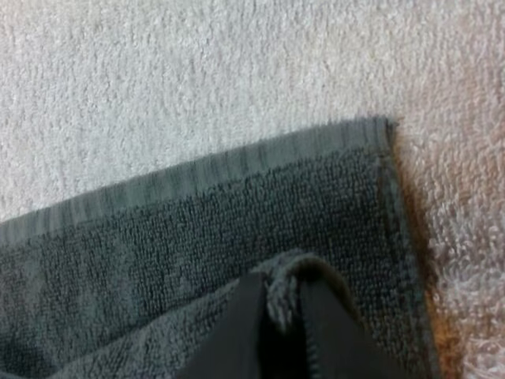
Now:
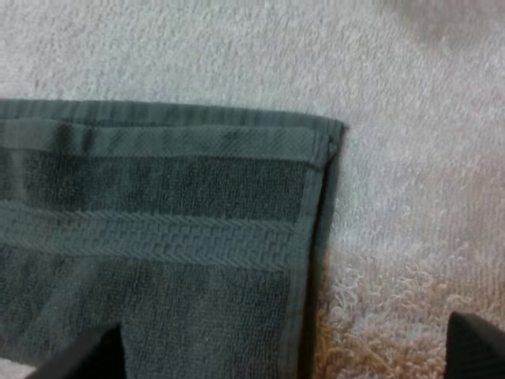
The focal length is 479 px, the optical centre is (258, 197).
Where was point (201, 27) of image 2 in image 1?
[149, 56]
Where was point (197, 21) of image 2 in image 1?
[141, 50]
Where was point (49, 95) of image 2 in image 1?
[19, 209]
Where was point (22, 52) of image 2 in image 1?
out of view
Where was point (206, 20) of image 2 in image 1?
[151, 44]
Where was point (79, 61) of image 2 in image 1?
[34, 157]
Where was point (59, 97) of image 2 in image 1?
[30, 209]
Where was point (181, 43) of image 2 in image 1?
[134, 88]
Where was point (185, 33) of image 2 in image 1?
[133, 73]
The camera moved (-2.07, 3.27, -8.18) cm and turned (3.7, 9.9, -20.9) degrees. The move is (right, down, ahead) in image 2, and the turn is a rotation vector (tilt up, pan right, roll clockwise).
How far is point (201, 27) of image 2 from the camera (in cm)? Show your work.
In image 1: (149, 56)
Lens distortion: small
Corrected for the turn = (149, 56) rotated by (-3.7, -9.9, 20.9) degrees = (117, 38)
Disparity in x = 117 − 201 = -84 px
Pixels from centre = 117 − 258 = -141 px
Depth = (focal length × move right − pixels from centre × move ahead) ÷ disparity = (479 × (-2.07) − (-141) × (-8.18)) ÷ (-84) = (-991.53 − 1153.38) ÷ (-84) = -2144.91 ÷ (-84) = 25.5 cm
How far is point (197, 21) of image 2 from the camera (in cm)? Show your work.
In image 1: (141, 50)
Lens distortion: small
Corrected for the turn = (141, 50) rotated by (-3.7, -9.9, 20.9) degrees = (112, 29)
Disparity in x = 112 − 197 = -85 px
Pixels from centre = 112 − 258 = -146 px
Depth = (focal length × move right − pixels from centre × move ahead) ÷ disparity = (479 × (-2.07) − (-146) × (-8.18)) ÷ (-85) = (-991.53 − 1194.28) ÷ (-85) = -2185.81 ÷ (-85) = 25.7 cm
